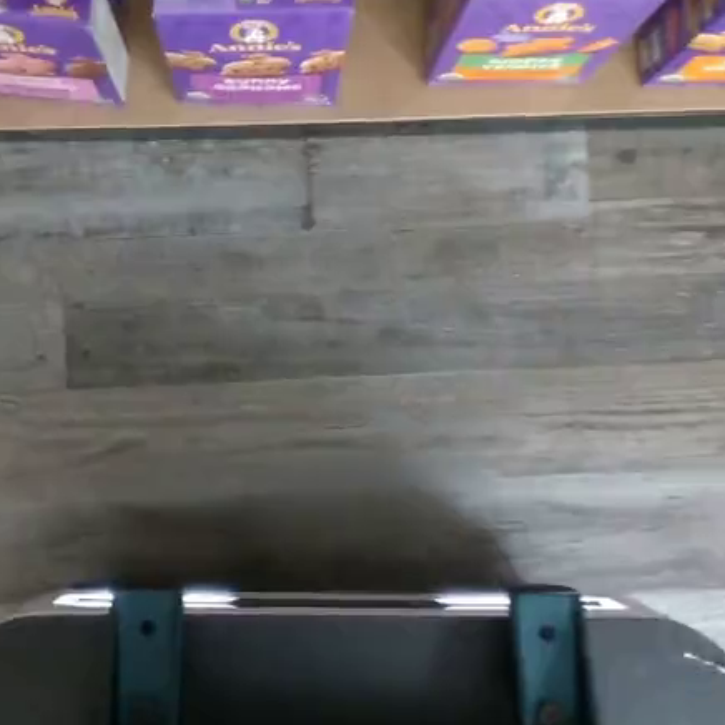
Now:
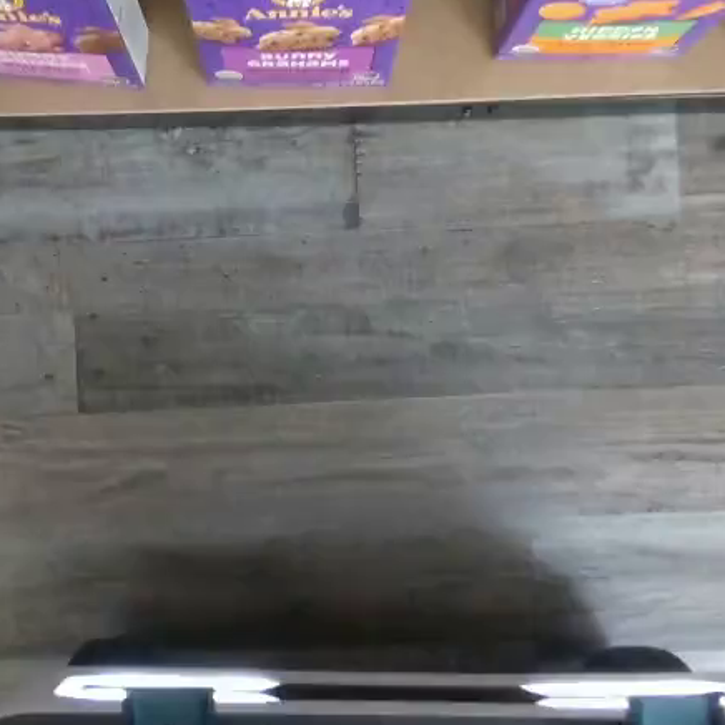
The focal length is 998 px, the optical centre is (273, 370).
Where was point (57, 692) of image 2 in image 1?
[56, 602]
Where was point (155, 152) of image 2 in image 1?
[134, 161]
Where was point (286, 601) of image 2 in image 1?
[249, 552]
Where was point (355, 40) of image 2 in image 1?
[304, 69]
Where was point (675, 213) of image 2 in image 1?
[586, 216]
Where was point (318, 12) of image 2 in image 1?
[271, 46]
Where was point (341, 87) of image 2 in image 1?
[295, 107]
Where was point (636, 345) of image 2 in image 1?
[551, 329]
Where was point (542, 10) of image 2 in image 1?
[461, 45]
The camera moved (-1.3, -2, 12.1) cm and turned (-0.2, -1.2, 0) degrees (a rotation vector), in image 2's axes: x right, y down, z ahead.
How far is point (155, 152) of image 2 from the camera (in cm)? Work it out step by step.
In image 1: (134, 161)
Lens distortion: small
With the camera's turn undone = (134, 161) rotated by (0.2, 1.2, 0) degrees = (155, 158)
Shift in y = 158 − 152 = 6 px, too small to triangulate
Estimated depth ≈ 84.4 cm
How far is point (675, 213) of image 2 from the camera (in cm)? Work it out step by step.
In image 1: (586, 216)
Lens distortion: small
With the camera's turn undone = (586, 216) rotated by (0.2, 1.2, 0) degrees = (609, 211)
Shift in x = 609 − 675 = -66 px
Pixels from centre = 609 − 273 = 336 px
Depth = (focal length × move right − pixels from centre × move ahead) ÷ shift = (998 × (-1.3) − 336 × 12.1) ÷ (-66) = (-1297.4 − 4065.6) ÷ (-66) = -5363 ÷ (-66) = 81.3 cm
